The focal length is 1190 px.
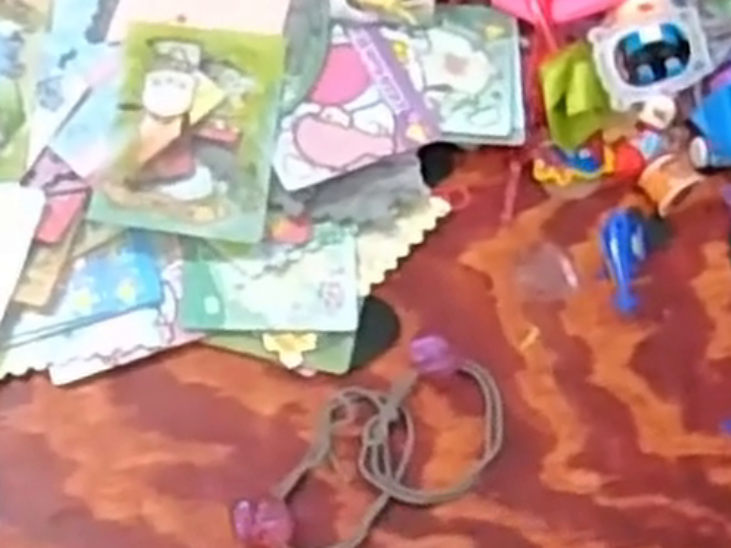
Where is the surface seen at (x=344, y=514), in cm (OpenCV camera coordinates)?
(-0.8, 8.0, 40.9)

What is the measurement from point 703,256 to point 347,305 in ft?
0.44

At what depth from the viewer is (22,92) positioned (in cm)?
44.4

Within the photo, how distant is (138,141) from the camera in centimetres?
43.7

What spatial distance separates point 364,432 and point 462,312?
5.9 cm

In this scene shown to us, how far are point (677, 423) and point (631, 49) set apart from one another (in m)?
0.14

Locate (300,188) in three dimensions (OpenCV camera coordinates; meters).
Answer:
(-0.024, -0.031, 0.435)

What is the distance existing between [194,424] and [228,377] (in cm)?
2.1

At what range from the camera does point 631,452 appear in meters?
0.43

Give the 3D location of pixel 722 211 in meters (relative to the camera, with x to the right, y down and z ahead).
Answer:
(0.132, -0.024, 0.461)

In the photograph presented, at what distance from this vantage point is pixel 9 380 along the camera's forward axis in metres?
0.42

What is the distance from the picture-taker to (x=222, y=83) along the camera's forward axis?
1.477 ft

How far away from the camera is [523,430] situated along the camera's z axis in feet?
1.40

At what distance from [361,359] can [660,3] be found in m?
0.18

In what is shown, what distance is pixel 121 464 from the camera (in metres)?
0.41

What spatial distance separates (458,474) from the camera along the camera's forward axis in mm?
418

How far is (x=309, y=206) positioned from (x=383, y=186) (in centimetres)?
2.8

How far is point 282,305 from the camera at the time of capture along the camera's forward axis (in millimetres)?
431
